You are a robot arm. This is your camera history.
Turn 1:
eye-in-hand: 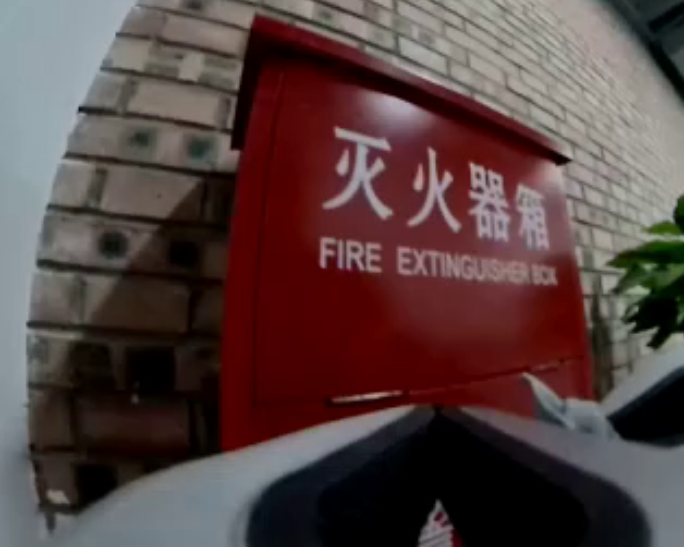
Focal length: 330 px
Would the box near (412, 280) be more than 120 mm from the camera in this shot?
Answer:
yes
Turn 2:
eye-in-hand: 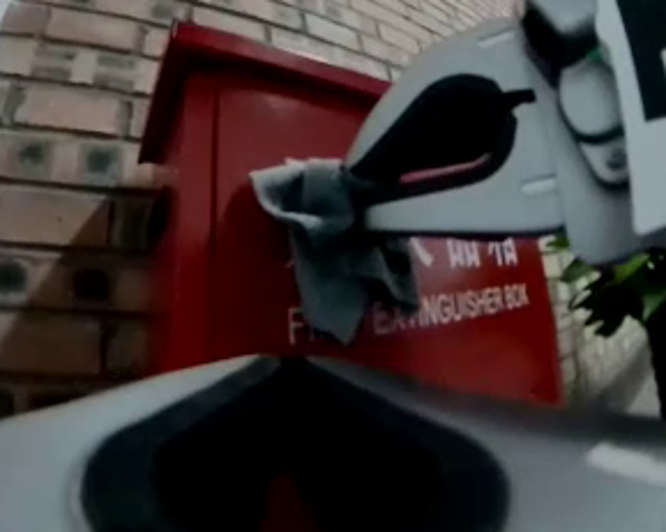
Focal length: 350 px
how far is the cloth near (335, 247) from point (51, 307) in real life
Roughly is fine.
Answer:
Straight line: 266 mm.
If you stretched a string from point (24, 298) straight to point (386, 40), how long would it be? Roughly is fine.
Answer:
Just about 704 mm.
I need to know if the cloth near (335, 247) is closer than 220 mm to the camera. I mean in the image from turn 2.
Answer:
yes
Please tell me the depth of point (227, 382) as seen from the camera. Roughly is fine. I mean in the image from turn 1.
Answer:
About 168 mm.
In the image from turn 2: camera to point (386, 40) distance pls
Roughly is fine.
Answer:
Depth: 589 mm.
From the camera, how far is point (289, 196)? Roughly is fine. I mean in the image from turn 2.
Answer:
Roughly 157 mm.
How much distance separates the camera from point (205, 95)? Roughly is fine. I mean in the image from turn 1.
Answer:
I'd say 386 mm.
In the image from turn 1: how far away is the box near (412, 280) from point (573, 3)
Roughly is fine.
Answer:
About 1834 mm.
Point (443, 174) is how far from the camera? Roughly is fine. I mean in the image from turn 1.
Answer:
Close to 241 mm.
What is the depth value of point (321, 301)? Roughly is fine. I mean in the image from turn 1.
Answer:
The camera is 192 mm from point (321, 301).
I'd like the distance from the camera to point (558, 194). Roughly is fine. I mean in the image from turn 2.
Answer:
That's 112 mm.
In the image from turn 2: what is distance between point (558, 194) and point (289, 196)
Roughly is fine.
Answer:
About 109 mm.
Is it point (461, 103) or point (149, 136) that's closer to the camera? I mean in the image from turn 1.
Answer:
Point (461, 103).
